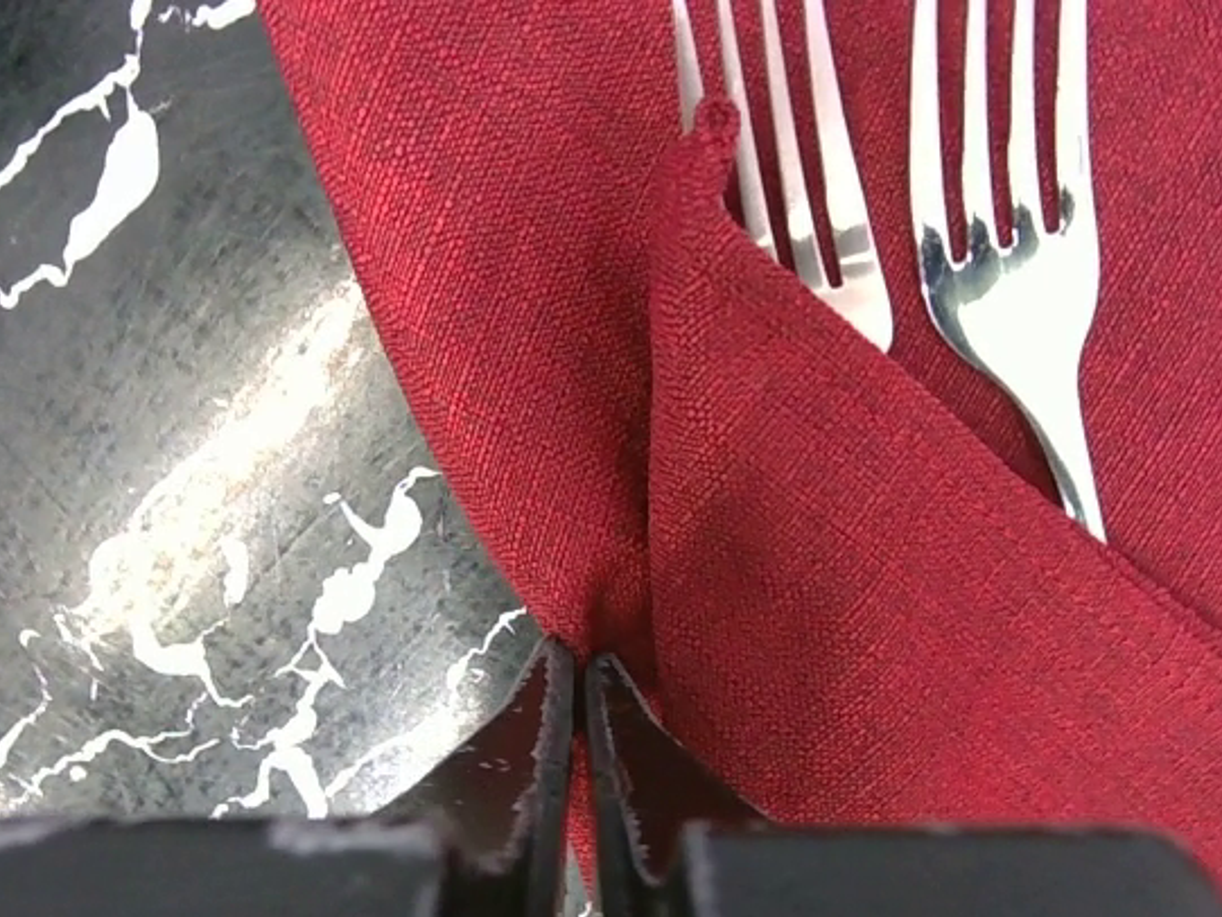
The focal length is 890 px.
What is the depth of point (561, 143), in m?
0.126
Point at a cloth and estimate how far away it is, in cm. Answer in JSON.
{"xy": [807, 525], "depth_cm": 12.9}
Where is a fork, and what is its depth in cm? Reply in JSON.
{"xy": [1013, 306], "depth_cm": 13.2}
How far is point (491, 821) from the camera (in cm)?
7.8
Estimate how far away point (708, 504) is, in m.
0.130
